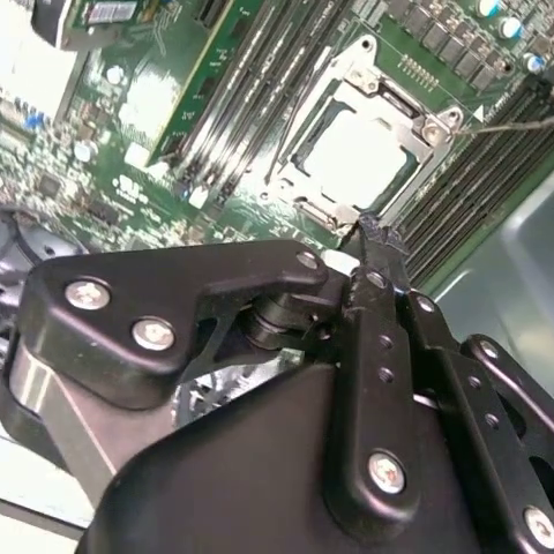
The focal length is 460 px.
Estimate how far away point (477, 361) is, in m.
0.11
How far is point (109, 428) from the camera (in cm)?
6.4
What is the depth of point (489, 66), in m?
0.22
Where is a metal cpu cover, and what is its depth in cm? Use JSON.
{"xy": [366, 143], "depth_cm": 23.3}
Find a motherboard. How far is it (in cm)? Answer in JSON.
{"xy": [150, 124], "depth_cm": 23.7}
